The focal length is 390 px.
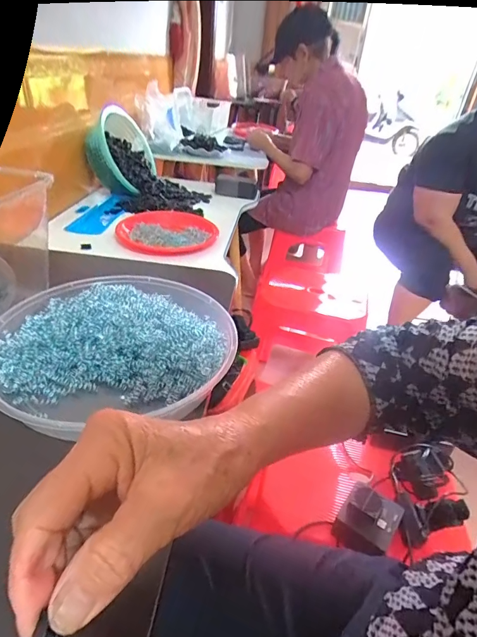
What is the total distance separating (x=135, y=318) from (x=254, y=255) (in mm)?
1756

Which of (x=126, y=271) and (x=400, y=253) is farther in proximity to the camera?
(x=400, y=253)

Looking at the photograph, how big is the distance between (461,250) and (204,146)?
3.521 ft

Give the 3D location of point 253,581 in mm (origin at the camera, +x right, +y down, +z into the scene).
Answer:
(16, 278, 413)

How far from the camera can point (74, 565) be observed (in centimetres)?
15.7

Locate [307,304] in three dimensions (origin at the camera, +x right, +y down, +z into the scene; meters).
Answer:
(0.195, -0.040, 1.101)

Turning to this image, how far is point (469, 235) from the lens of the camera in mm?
1516

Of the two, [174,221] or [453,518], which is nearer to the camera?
[453,518]

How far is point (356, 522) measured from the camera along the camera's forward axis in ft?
1.72

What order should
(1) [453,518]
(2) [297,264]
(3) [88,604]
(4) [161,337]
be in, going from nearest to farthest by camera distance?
(3) [88,604] < (4) [161,337] < (1) [453,518] < (2) [297,264]

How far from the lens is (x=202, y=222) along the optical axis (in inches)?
39.31

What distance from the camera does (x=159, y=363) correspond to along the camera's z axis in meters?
0.37

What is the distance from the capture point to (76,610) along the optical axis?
154 millimetres

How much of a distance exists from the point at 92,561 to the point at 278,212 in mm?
1607

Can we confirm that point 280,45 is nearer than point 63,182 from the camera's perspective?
No

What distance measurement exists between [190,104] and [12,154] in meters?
0.97

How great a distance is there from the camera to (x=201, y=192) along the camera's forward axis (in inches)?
50.25

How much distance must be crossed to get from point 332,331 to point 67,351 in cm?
82.0

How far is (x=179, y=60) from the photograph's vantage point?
6.442 ft

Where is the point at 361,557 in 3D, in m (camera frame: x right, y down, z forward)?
(0.131, 0.253, 0.415)

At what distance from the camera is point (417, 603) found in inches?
11.09

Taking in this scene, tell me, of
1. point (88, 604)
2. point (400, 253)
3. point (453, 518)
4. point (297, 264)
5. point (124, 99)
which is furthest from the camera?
point (297, 264)

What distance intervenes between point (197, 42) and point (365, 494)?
2.09 meters
